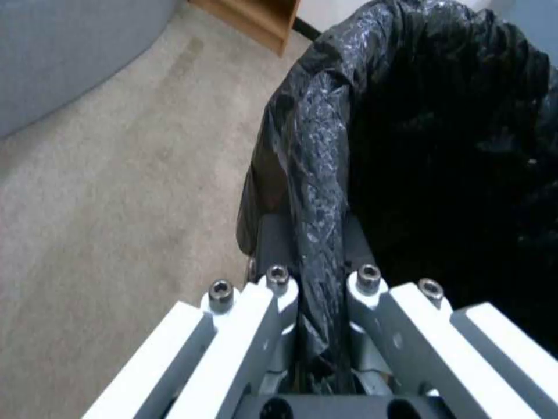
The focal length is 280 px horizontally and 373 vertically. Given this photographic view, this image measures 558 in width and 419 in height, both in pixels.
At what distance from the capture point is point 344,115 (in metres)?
0.11

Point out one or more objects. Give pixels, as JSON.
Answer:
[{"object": "crinkled black bag", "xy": [322, 192]}]

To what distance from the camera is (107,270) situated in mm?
459

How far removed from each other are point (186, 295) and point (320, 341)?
45.7 centimetres

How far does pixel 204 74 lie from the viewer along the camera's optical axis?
879mm

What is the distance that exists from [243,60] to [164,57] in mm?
302

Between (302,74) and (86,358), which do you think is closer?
(302,74)

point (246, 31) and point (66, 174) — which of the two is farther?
point (246, 31)

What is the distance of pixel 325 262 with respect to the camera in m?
0.09

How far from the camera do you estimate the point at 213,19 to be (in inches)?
43.49

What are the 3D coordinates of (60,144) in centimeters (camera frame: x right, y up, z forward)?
(-42.4, 9.3, 54.0)

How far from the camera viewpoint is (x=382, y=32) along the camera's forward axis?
13.8 cm

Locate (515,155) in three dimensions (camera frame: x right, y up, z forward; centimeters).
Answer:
(15.6, 2.6, 18.8)

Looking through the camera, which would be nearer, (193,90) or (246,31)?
(193,90)

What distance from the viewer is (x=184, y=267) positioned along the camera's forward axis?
1.709 feet

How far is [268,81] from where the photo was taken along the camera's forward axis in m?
1.03

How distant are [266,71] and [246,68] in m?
0.09

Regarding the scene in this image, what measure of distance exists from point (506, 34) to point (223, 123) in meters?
0.70
